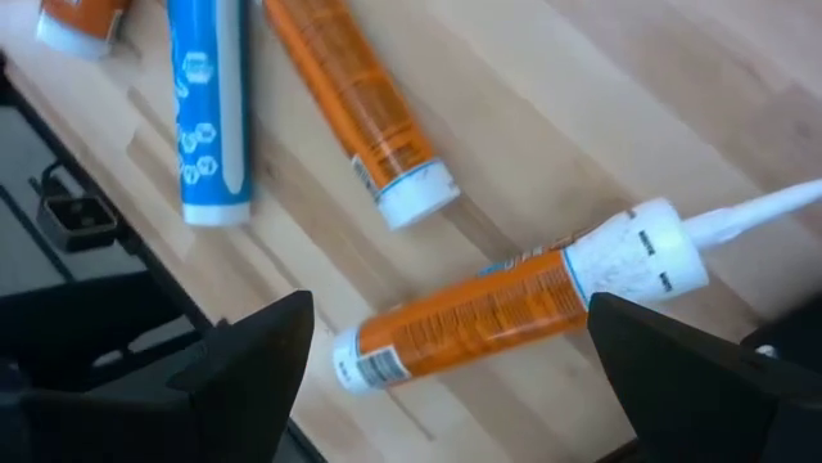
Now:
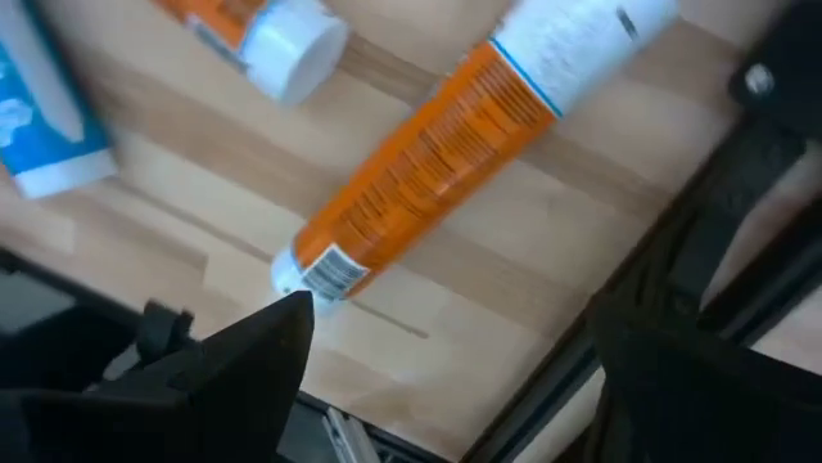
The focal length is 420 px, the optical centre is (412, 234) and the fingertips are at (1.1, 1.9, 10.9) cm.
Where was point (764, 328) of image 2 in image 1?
out of view
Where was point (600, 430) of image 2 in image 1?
out of view
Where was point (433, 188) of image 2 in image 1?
[483, 336]
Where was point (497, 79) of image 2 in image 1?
[558, 282]
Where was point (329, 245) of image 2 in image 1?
[388, 344]
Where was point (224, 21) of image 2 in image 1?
[378, 170]
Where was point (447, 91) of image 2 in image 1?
[518, 272]
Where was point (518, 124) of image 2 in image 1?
[562, 317]
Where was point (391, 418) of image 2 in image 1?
out of view
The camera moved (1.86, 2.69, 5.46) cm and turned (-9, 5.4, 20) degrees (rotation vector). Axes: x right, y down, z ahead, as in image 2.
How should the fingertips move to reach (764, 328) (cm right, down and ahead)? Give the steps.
In image 1: out of view, so can't triangulate
Depth ≈ 20.9 cm
Right of the camera ≈ 17.8 cm
Down from the camera ≈ 4.8 cm
Offset = (right, down, depth) - fingertips = (17.8, 4.8, 20.9) - (1.1, 1.9, 10.9) = (16.7, 2.9, 10.0) cm
Between the fingers? no
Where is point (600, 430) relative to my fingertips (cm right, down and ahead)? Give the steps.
In image 1: out of view, so can't triangulate
Depth ≈ 26.9 cm
Right of the camera ≈ 12.2 cm
Down from the camera ≈ 12.7 cm
Offset = (right, down, depth) - fingertips = (12.2, 12.7, 26.9) - (1.1, 1.9, 10.9) = (11.1, 10.8, 16.0) cm
Between the fingers? no
